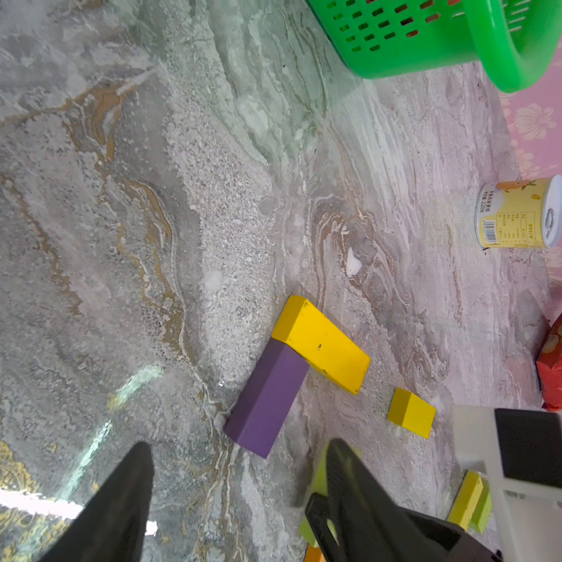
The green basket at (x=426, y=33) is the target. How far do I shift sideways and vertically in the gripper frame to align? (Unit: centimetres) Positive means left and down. (-9.9, -12.0)
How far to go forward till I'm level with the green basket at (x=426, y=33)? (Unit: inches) 5.6
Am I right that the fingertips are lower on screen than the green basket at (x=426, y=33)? yes
